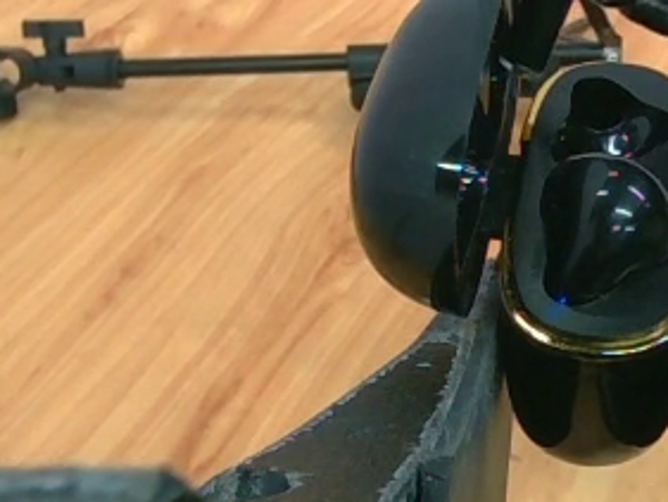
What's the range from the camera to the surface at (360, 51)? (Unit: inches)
21.9 inches
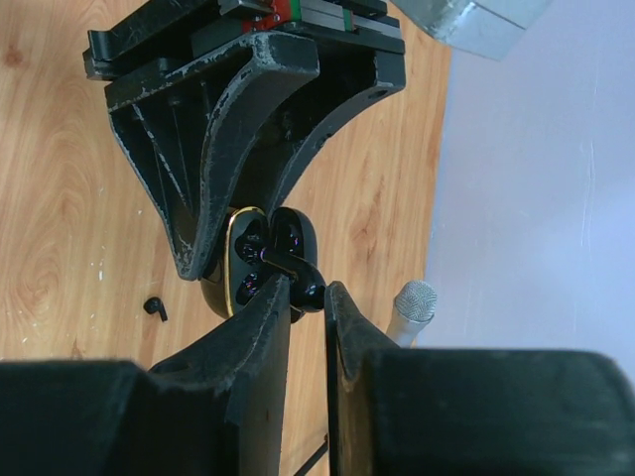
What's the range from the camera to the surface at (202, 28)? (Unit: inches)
5.4 inches
